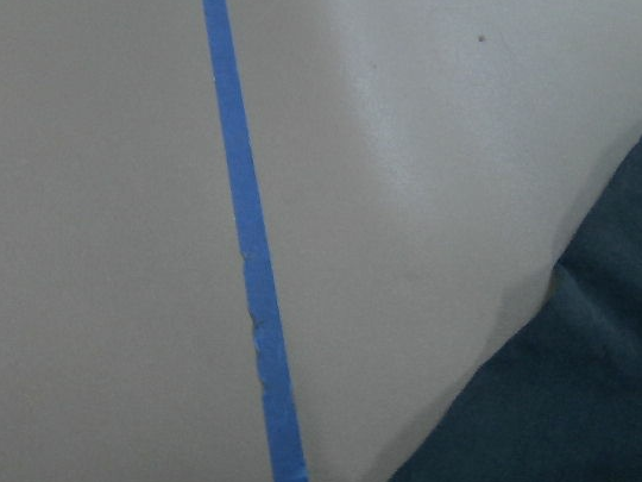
what is distance between the surface at (574, 49) and the surface at (507, 237)
[centimeters] Format: JSON
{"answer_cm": 11.6}

what is distance between the surface at (388, 365) and the surface at (596, 108)
[centimeters] Format: JSON
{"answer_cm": 15.9}

what is distance between the surface at (247, 181) and the surface at (143, 431)
[centimeters] Format: JSON
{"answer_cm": 9.3}

How much extra distance from the camera does the surface at (574, 49) have compared with the surface at (388, 365) in centimeters? Format: JSON
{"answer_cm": 7.9}

Ranking the surface at (143, 431) and the surface at (596, 108) by distance from the camera, which comes out farther? Format: JSON
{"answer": "surface at (596, 108)"}

camera distance: the surface at (472, 452) less than the surface at (507, 237)? Format: JSON
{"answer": true}

Please report the distance between the lens and the surface at (247, 181). [centimeters] Format: JSON
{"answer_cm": 20.9}

